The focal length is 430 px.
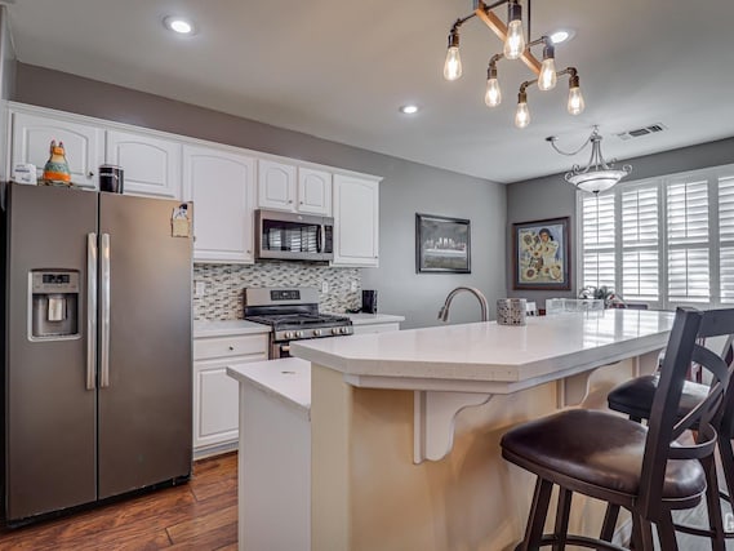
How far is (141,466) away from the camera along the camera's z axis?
2353mm

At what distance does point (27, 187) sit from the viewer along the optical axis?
208cm

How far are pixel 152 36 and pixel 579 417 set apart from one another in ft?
9.13

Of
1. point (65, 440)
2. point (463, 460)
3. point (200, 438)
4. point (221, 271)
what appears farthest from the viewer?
point (221, 271)

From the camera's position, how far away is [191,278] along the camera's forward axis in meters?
2.55

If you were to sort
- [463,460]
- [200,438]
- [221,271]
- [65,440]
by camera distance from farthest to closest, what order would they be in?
[221,271], [200,438], [65,440], [463,460]

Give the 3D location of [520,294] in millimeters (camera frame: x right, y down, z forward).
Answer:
(2074, 262, 5805)

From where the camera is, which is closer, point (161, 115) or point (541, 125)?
point (161, 115)

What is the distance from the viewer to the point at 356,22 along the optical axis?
229 centimetres

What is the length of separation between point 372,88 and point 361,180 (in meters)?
1.07

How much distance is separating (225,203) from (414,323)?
2564mm

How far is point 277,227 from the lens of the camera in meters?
3.43

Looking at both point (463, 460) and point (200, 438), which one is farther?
point (200, 438)

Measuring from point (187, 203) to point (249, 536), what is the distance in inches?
72.4

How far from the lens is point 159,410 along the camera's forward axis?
95.1 inches

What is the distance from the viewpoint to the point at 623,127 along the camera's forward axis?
12.5 feet

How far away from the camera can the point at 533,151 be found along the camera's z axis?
14.8 ft

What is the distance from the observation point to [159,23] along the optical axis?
7.47ft

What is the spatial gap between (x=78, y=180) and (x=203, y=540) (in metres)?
2.16

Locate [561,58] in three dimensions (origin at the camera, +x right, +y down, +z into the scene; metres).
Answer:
(1.20, -1.34, 2.65)

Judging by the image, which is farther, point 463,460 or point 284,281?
point 284,281

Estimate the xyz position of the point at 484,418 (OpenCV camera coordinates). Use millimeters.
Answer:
(379, 464, 1388)

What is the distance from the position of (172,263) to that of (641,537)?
7.91 feet
